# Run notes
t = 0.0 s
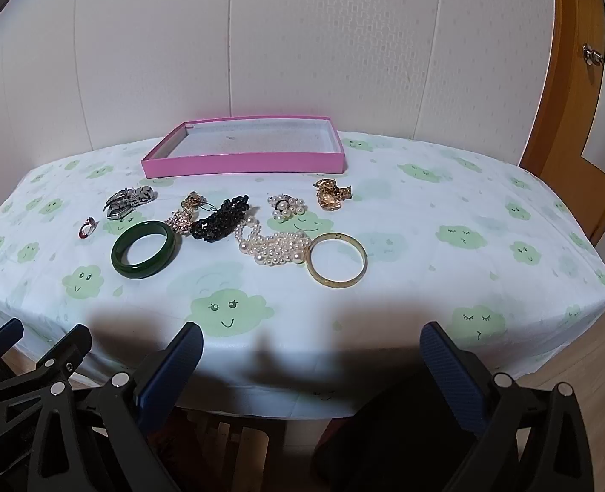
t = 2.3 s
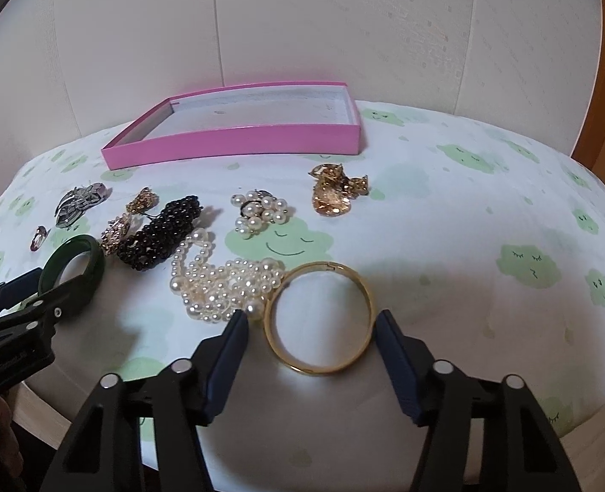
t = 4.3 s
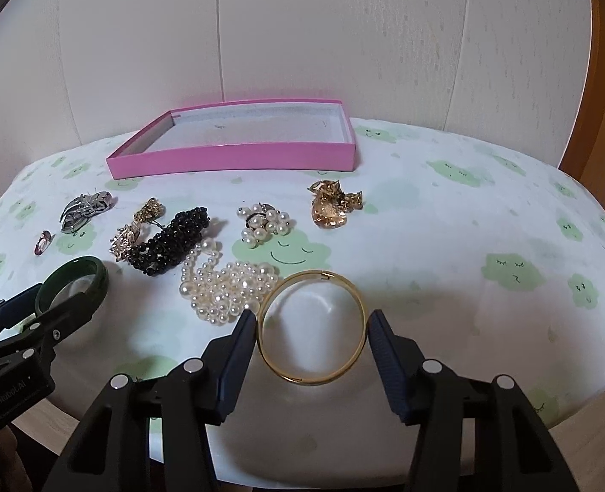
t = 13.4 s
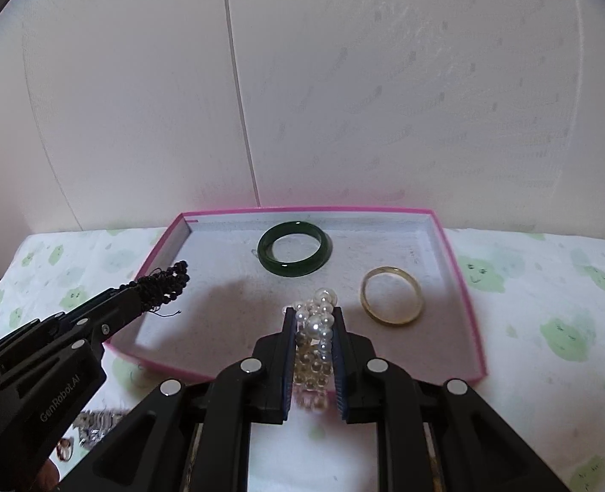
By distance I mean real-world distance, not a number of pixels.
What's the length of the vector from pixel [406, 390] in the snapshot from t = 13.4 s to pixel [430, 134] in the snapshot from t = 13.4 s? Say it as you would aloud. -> nine inches
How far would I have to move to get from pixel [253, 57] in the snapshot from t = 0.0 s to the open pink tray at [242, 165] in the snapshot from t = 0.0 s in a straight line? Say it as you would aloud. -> ten inches
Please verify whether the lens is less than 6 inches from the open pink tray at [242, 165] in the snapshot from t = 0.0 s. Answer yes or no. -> no
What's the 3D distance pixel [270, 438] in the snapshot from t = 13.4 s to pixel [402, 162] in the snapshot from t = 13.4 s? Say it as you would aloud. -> eleven inches
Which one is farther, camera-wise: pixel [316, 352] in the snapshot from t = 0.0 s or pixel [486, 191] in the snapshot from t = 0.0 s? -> pixel [486, 191] in the snapshot from t = 0.0 s
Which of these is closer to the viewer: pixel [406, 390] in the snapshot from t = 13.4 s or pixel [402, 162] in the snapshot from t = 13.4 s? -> pixel [406, 390] in the snapshot from t = 13.4 s
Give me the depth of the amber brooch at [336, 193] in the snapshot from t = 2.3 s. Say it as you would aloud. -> seven inches
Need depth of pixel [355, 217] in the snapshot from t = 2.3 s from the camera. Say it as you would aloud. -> seven inches
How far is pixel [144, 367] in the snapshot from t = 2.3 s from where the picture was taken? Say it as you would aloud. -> four inches
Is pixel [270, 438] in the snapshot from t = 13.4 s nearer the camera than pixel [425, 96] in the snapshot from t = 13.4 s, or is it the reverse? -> pixel [270, 438] in the snapshot from t = 13.4 s
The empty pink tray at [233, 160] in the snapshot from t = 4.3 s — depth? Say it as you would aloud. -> ten inches
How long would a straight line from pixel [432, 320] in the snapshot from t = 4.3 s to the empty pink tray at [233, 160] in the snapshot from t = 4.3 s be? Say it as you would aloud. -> nine inches
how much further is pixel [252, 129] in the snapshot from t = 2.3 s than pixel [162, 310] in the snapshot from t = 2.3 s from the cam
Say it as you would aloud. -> three inches
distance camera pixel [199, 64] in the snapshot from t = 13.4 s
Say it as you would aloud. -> eight inches
